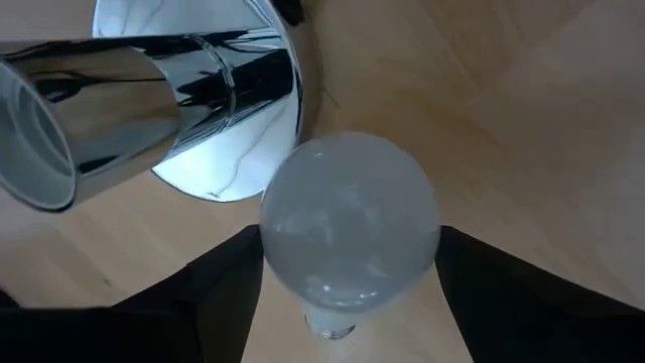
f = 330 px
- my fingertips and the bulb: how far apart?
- approx. 2.5 centimetres
